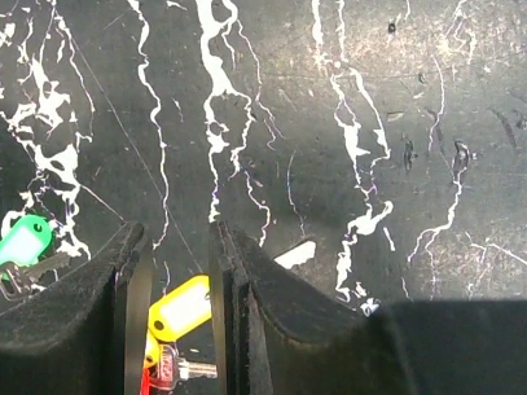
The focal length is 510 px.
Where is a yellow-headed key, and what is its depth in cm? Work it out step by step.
Position in the image: (180, 310)
Opposite edges: (171, 291), (195, 328)
Apparent span = sqrt((195 - 171)^2 + (328 - 291)^2) = 44 px
Physical span: about 2.3 cm
Depth = focal length * physical span / apparent span = 510 * 2.3 / 44 = 26.7 cm
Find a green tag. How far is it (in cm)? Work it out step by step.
Position in the image: (30, 236)
Opposite edges: (7, 234), (37, 260)
Apparent span = sqrt((37 - 7)^2 + (260 - 234)^2) = 40 px
Physical span: about 2.4 cm
Depth = focal length * physical span / apparent span = 510 * 2.4 / 40 = 30.6 cm
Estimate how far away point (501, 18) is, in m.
0.212
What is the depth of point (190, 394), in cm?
27.3
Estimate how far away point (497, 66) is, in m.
0.214
